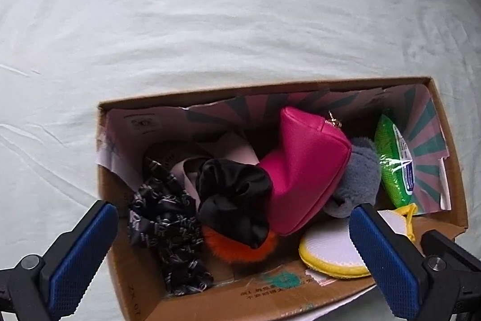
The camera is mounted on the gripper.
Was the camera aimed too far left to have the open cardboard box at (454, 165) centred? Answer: Yes
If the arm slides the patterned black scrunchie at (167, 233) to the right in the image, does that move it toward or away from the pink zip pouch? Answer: Toward
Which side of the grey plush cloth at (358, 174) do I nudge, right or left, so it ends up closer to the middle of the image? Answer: Right
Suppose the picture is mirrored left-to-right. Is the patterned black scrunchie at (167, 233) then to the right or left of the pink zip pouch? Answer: Right
